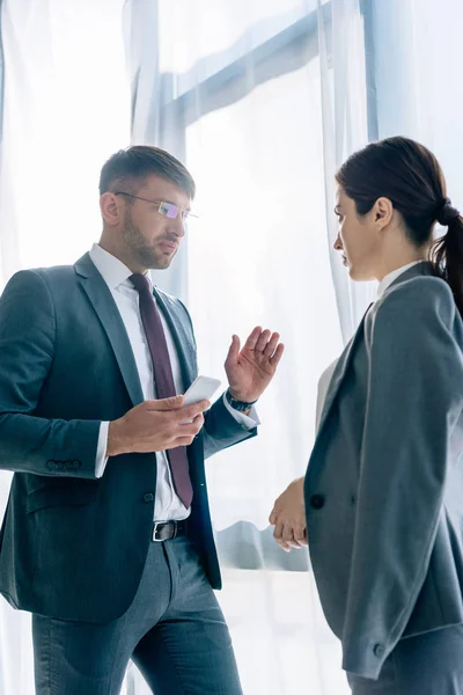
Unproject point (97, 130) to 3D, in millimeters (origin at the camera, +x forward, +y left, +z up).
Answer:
(2609, 488, 793)

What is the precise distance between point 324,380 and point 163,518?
0.45m

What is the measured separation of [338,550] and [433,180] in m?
0.62

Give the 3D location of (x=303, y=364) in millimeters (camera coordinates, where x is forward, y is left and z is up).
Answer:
(1897, -192, -45)

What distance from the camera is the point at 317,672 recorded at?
180cm

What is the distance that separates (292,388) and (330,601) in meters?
0.86

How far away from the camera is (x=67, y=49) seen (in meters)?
2.68

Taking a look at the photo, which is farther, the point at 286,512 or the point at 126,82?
the point at 126,82

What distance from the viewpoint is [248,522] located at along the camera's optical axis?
6.64 ft

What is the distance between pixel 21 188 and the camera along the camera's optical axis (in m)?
2.71

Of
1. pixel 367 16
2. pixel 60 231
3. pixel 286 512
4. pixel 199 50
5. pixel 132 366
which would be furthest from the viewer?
pixel 60 231

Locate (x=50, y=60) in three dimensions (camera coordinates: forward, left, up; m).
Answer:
(2.66, 0.68, 1.07)

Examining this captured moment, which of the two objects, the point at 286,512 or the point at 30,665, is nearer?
the point at 286,512

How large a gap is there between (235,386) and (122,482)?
385 mm

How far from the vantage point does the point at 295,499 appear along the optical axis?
124cm

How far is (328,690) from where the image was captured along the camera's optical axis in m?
1.80

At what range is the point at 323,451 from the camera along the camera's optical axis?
1.13m

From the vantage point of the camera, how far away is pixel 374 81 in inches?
69.3

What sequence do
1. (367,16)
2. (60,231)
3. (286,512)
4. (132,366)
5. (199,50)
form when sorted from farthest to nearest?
(60,231) → (199,50) → (367,16) → (132,366) → (286,512)

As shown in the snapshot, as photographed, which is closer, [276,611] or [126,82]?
[276,611]

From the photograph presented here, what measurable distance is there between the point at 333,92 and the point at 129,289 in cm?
72

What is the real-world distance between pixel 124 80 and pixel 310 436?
1.51 metres

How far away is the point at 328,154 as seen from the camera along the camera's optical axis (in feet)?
5.86
